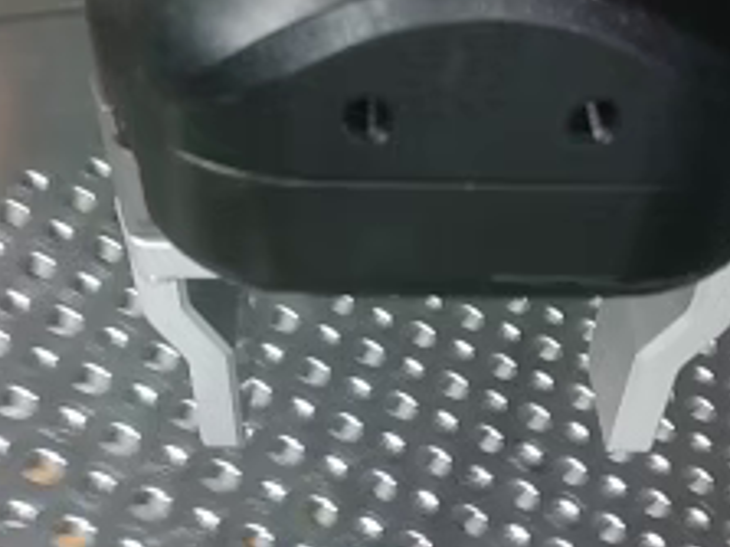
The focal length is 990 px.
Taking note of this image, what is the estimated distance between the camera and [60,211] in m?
0.293

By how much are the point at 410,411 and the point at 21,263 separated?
0.118 metres

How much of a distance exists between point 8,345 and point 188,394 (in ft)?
0.160

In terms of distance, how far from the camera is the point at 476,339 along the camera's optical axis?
1.020 feet

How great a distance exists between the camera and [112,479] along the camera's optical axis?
0.828 ft

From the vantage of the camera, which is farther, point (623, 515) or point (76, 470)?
point (623, 515)

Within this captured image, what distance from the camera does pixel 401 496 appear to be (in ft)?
0.894

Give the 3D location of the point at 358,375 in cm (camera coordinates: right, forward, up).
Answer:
(-0.2, 29.1, -3.0)

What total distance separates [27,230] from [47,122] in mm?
42

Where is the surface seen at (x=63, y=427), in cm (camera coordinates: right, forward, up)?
(-7.8, 25.6, -4.0)

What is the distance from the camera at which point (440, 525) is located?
0.271 metres

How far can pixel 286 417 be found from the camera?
0.908 ft

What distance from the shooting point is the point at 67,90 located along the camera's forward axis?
0.320 meters

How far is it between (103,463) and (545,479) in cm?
12.6

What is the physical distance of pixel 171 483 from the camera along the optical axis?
0.840 feet

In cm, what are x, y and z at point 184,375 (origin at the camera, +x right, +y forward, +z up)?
(-5.0, 27.5, -2.8)

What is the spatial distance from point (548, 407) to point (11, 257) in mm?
164

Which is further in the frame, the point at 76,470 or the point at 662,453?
the point at 662,453

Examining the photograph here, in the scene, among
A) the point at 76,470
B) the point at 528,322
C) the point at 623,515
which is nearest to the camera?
the point at 76,470

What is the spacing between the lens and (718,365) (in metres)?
0.334

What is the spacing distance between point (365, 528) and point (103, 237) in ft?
0.373

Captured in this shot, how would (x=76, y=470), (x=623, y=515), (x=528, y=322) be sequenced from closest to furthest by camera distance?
(x=76, y=470), (x=623, y=515), (x=528, y=322)

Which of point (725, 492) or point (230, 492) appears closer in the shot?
point (230, 492)
